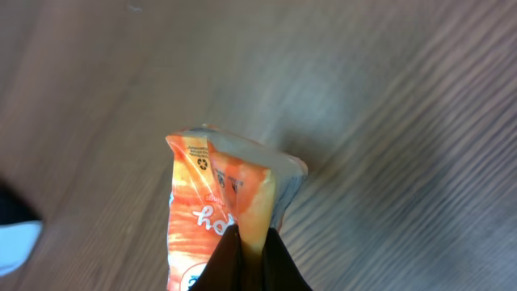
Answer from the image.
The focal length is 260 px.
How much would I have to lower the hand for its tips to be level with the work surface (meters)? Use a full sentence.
The tool tip's height over the work surface is 0.15 meters.
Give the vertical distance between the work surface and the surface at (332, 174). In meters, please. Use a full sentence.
The surface at (332, 174) is 0.00 meters above the work surface.
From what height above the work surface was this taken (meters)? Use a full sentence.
The camera is 0.24 meters above the work surface.
